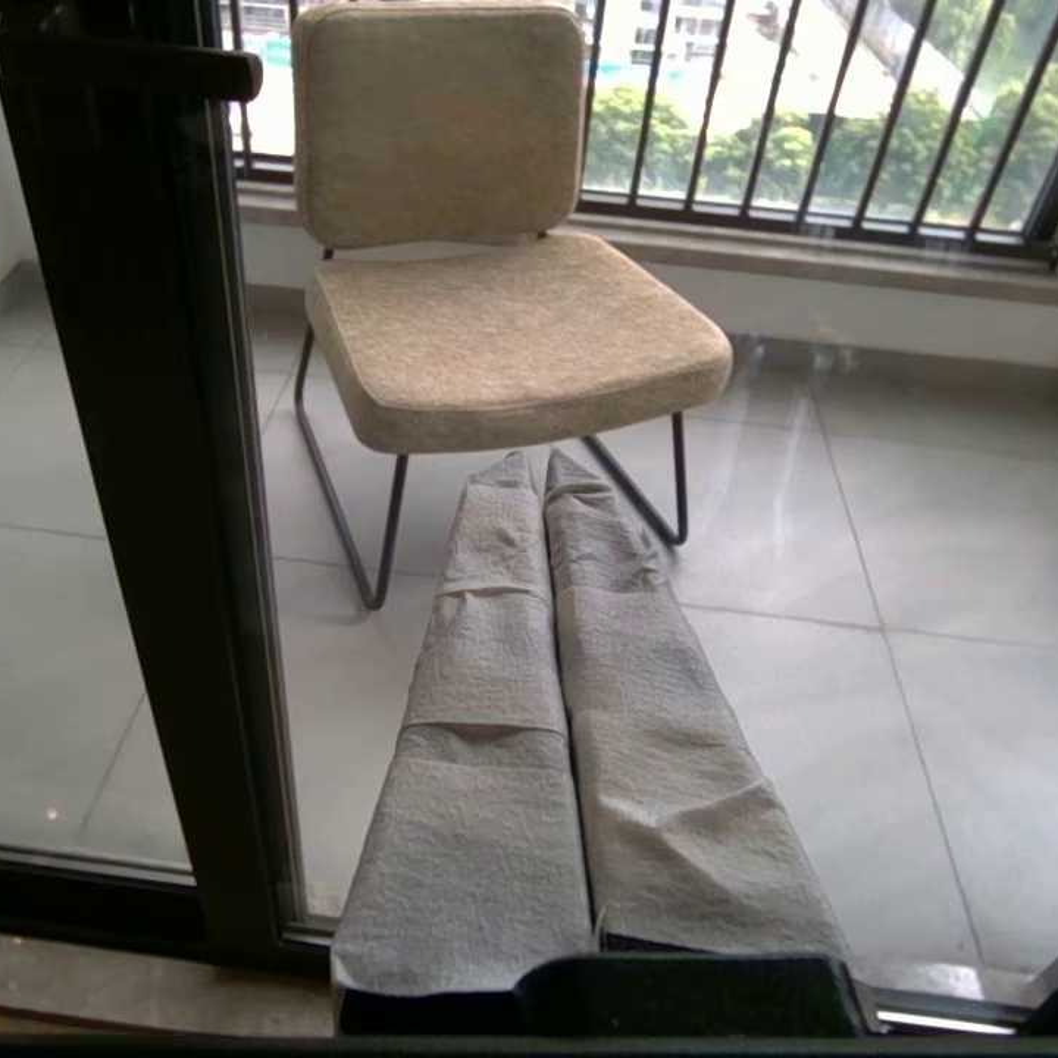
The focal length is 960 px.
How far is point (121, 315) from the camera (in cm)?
52.9
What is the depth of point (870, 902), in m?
1.30
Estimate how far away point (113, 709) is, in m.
1.47
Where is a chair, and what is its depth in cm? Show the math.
Location: (479, 278)
Opposite edges: (306, 303), (687, 299)
Size in pixels = √((687 - 306)² + (303 - 299)²) = 381 px
Physical size ≈ 65.4 cm
Depth = focal length · physical size / size in pixels = 960 · 65.4 / 381 = 164.8 cm
